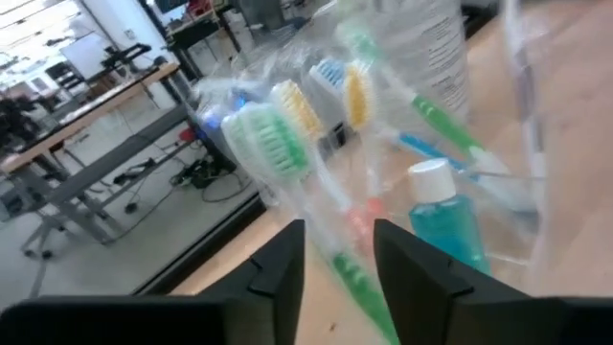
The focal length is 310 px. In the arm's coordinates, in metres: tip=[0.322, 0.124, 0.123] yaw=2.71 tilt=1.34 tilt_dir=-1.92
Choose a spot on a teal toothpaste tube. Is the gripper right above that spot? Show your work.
Teal toothpaste tube: at (450, 220)
Spot straight below the gripper: below the picture
Offset right in the picture ≈ 0.050 m
Offset up in the picture ≈ 0.048 m
Picture right, in the arm's axes = (cos(yaw), sin(yaw)) = (cos(2.71), sin(2.71)) = (-0.908, 0.418)
Picture up, in the arm's axes = (-sin(yaw), cos(yaw)) = (-0.418, -0.908)
Move = offset right * picture right + offset up * picture up = 0.050 * (-0.908, 0.418) + 0.048 * (-0.418, -0.908) = (-0.065, -0.023) m
Goal = tip + move = (0.322, 0.124) + (-0.065, -0.023) = (0.257, 0.101) m
Distance to move = sqrt((-0.065)^2 + (-0.023)^2) = 0.069 m
Lined up (within 0.02 m)? 0.069 >= 0.02, so no
